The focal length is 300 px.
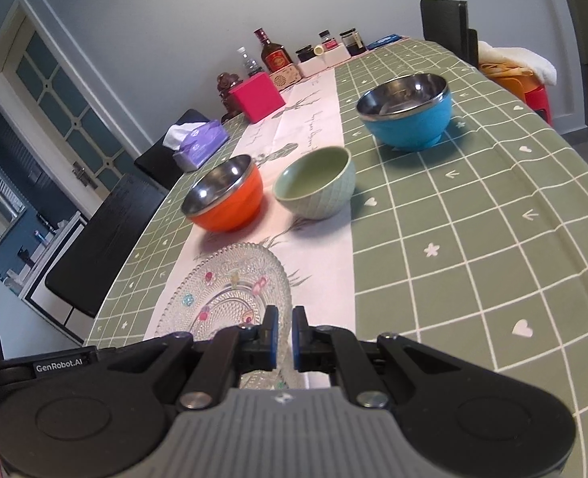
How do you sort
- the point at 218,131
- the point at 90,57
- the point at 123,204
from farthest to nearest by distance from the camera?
1. the point at 90,57
2. the point at 218,131
3. the point at 123,204

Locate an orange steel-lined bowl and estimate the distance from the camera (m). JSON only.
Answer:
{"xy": [226, 196], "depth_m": 0.368}

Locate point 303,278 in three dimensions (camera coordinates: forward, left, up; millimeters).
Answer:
(296, -9, -38)

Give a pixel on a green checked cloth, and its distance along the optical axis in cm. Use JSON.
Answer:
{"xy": [471, 232], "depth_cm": 22.8}

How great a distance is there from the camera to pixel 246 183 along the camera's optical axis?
0.380m

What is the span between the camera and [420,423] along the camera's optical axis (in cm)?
4.6

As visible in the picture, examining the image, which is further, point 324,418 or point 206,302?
point 206,302

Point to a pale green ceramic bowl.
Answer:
(316,182)

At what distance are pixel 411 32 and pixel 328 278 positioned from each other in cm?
109.5

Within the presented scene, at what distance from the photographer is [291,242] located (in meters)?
0.344

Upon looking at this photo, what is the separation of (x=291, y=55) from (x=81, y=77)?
107.3 centimetres

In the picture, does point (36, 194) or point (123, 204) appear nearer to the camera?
point (123, 204)

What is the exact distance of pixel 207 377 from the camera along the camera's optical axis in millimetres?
64

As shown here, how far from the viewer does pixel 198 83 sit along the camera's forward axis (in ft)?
3.678

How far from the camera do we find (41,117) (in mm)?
1383

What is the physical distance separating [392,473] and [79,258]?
695 mm

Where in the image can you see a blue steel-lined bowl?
(408, 108)

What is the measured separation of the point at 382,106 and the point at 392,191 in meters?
0.139

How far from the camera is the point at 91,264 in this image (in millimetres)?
549

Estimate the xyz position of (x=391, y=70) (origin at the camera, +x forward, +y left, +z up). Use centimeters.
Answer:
(61.6, -23.5, 40.2)

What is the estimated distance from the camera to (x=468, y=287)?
0.197 m
